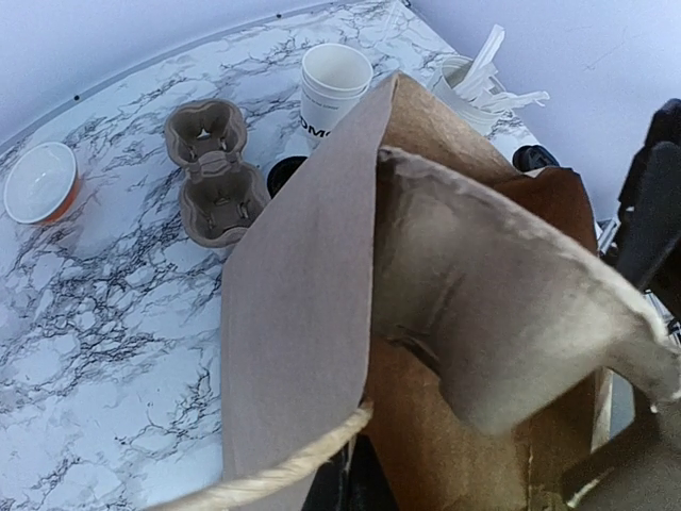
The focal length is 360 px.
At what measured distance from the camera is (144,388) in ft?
1.162

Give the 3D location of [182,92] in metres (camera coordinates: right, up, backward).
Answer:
(-0.256, 0.265, -0.477)

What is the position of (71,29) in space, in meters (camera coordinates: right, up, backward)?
(-0.404, 0.343, -0.342)

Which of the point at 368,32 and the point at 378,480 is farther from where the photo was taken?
the point at 368,32

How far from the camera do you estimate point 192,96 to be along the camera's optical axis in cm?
47.8

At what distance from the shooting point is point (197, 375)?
375 millimetres

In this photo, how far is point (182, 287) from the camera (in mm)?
400

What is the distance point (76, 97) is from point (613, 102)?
37.72 inches

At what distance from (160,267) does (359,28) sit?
57.5 centimetres

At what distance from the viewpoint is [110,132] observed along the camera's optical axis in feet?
1.414

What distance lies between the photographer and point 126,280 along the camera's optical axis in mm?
384

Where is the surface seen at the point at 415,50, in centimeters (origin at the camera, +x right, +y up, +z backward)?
(13.7, 42.5, -62.7)

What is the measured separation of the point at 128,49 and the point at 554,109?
31.97 inches

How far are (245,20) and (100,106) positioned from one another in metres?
0.313

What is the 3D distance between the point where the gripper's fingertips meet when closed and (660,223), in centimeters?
10.6

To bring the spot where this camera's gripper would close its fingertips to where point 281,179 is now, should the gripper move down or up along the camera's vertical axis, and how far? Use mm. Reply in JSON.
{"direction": "up", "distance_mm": 163}

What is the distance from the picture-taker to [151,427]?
343mm

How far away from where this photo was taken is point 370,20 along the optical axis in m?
0.629

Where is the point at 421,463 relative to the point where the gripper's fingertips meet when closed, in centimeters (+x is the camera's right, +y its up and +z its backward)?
(4.8, -7.8, -11.4)

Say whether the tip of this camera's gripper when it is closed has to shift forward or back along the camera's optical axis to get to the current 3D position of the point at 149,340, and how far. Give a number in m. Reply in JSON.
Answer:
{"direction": "forward", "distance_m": 0.279}

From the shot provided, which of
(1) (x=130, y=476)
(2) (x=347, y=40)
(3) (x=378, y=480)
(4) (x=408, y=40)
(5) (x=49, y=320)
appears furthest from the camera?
(4) (x=408, y=40)

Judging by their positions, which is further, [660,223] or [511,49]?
[511,49]

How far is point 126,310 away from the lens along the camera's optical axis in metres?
0.374

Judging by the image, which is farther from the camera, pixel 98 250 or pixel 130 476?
pixel 98 250

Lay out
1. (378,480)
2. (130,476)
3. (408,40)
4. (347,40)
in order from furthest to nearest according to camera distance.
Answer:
(408,40)
(347,40)
(130,476)
(378,480)

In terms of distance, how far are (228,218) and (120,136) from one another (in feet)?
0.737

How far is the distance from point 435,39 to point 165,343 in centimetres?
75.5
